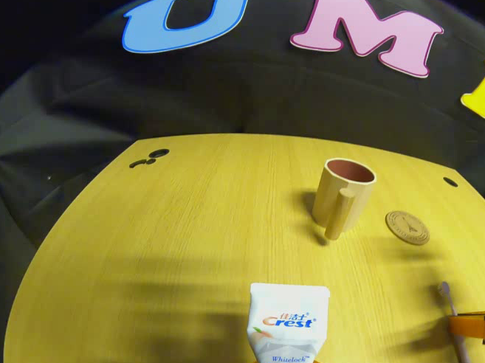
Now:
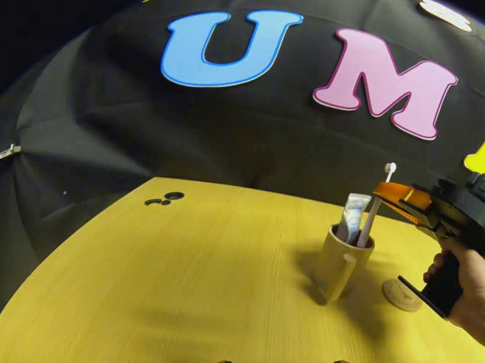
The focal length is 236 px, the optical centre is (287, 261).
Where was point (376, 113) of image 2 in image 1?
[361, 53]
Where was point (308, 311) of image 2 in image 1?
[310, 253]
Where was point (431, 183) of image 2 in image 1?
[429, 116]
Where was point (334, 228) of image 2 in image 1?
[330, 163]
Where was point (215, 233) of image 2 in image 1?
[205, 183]
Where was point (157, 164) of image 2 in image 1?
[137, 127]
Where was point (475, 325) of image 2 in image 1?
moved
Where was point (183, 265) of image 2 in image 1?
[175, 219]
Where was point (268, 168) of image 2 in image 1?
[253, 113]
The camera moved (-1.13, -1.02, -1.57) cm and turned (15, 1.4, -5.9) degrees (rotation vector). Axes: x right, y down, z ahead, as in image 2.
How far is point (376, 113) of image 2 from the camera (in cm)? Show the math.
In image 1: (361, 53)
Lens distortion: too large to triangulate
Estimated depth ≈ 44.7 cm
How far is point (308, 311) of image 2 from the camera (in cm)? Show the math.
In image 1: (310, 253)
Lens distortion: too large to triangulate
Estimated depth ≈ 34.1 cm
